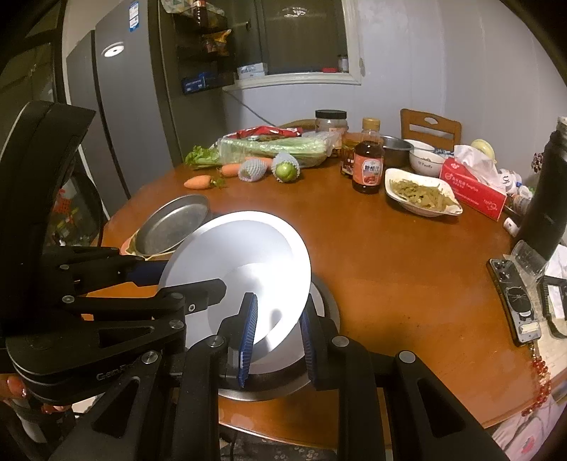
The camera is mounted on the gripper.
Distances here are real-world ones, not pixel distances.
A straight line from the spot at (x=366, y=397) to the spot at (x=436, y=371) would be 7.2 in long.
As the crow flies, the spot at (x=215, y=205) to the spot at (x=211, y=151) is 8.9 in.
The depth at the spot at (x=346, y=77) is 40.8 in.
